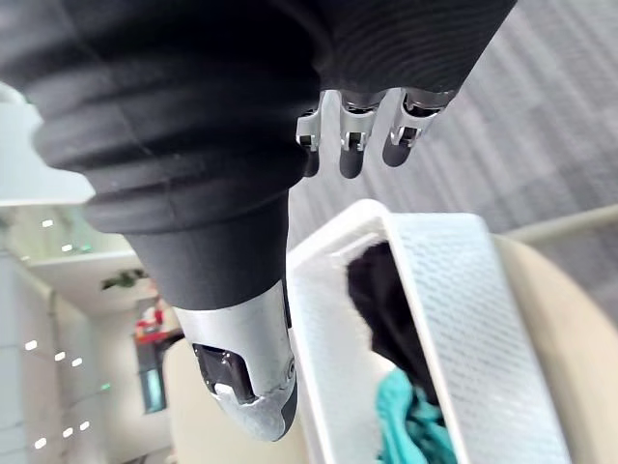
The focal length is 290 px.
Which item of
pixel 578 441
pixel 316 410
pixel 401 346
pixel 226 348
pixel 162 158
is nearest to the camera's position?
pixel 162 158

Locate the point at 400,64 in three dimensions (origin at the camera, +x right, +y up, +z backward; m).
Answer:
(0.024, 0.043, -0.069)

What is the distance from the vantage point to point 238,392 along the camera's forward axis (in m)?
0.08

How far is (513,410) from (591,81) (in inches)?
24.09

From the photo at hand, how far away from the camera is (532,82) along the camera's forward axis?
0.59m

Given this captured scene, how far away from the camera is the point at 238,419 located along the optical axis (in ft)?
0.29

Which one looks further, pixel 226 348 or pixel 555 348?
pixel 555 348

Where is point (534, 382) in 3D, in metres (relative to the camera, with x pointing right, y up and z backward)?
(0.209, -0.124, -0.259)

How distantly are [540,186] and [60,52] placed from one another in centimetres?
77.6

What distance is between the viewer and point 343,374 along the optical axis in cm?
44.9

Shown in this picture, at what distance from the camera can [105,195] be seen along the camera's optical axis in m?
0.05

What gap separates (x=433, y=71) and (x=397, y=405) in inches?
14.85

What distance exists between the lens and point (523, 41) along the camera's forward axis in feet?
1.94

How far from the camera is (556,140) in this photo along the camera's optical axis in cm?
56.8

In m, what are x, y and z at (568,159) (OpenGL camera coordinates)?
(0.514, 0.161, -0.554)

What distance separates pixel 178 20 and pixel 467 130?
2.752ft

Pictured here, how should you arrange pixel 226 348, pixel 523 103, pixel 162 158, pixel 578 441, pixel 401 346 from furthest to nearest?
pixel 523 103, pixel 401 346, pixel 578 441, pixel 226 348, pixel 162 158

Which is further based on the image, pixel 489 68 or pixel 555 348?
pixel 489 68

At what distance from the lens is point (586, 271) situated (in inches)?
21.63

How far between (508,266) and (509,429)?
142 millimetres

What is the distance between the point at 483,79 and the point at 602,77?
225mm

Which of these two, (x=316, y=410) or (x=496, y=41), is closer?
(x=316, y=410)

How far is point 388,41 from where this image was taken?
6.2 cm
